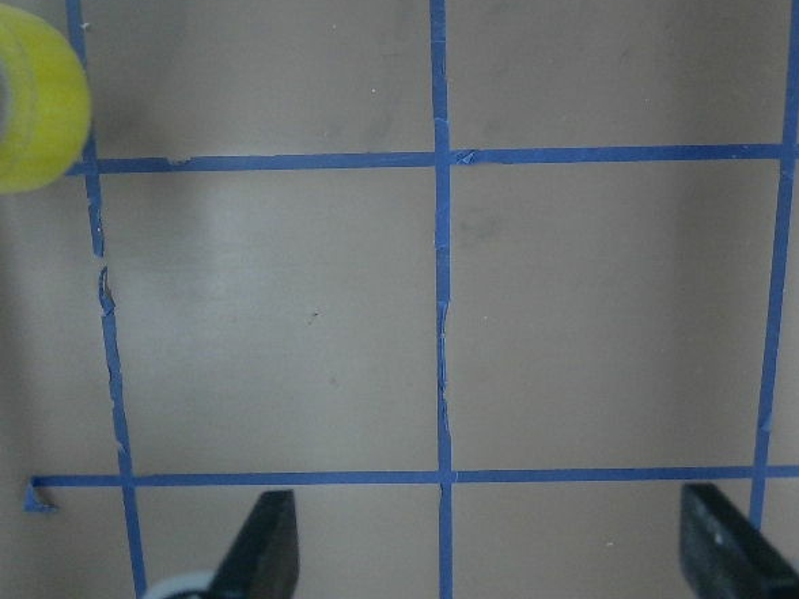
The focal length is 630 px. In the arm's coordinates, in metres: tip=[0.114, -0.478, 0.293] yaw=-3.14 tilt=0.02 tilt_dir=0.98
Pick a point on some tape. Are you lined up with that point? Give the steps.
Tape: pixel (44, 83)
Where the gripper would land: (460, 298)
Offset right in the picture ≈ -0.232 m
Offset up in the picture ≈ 0.142 m
Picture right, in the arm's axes = (cos(yaw), sin(yaw)) = (cos(-3.14), sin(-3.14)) = (-1.000, -0.002)
Picture up, in the arm's axes = (-sin(yaw), cos(yaw)) = (0.002, -1.000)
Move = offset right * picture right + offset up * picture up = -0.232 * (-1.000, -0.002) + 0.142 * (0.002, -1.000) = (0.232, -0.142) m
New position = tip + move = (0.114, -0.478) + (0.232, -0.142) = (0.346, -0.620) m
Length of the move = sqrt(0.232^2 + (-0.142)^2) = 0.272 m
Lined up (within 0.02 m)? 0.272 >= 0.02, so no
